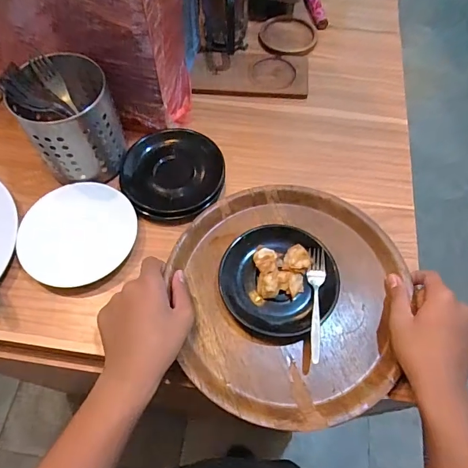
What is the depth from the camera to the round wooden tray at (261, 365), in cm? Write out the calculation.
Edge pixels: (287, 185), (287, 431)
Real size parallel to the image plane ~ 29.4 cm
Size in the image = 431 - 185 = 246 px
Focal length ~ 400 px
Distance = focal length * real size / size in the image = 400 * 29.4 / 246 = 47.8 cm
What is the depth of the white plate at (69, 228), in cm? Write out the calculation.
Edge pixels: (17, 233), (137, 233)
Real size parallel to the image plane ~ 15.4 cm
Size in the image = 137 - 17 = 120 px
Distance = focal length * real size / size in the image = 400 * 15.4 / 120 = 51.3 cm
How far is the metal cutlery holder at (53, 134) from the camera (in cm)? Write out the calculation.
Edge pixels: (46, 56), (121, 163)
Real size parallel to the image plane ~ 17.2 cm
Size in the image = sqrt((121 - 46)**2 + (163 - 56)**2) = 131 px
Distance = focal length * real size / size in the image = 400 * 17.2 / 131 = 52.5 cm
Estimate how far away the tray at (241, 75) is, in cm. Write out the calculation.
Edge pixels: (191, 70), (308, 77)
Real size parallel to the image plane ~ 19.3 cm
Size in the image = sqrt((308 - 191)**2 + (77 - 70)**2) = 117 px
Distance = focal length * real size / size in the image = 400 * 19.3 / 117 = 66.0 cm
